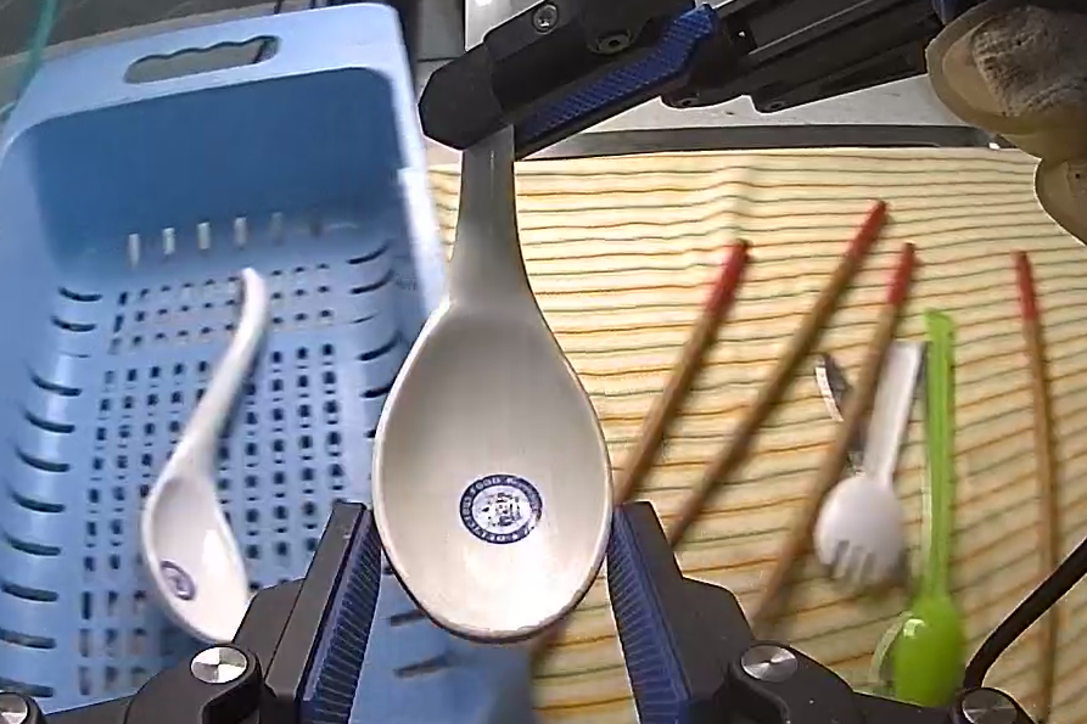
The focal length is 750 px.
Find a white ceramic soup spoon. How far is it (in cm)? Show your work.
Pixel: (489, 482)
Endpoints: (381, 423), (569, 367)
Apparent size = √((569 - 381)² + (423 - 367)²) = 196 px
True size ≈ 3.6 cm
Depth = focal length · true size / apparent size = 750 · 3.6 / 196 = 13.8 cm
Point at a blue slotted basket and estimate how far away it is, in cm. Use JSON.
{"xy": [45, 445], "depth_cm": 25.0}
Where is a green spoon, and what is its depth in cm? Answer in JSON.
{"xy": [928, 651], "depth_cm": 17.8}
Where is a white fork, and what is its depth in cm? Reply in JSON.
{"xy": [867, 506], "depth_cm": 21.5}
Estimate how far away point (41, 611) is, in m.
0.21
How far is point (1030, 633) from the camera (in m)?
0.19
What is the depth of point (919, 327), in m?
0.27
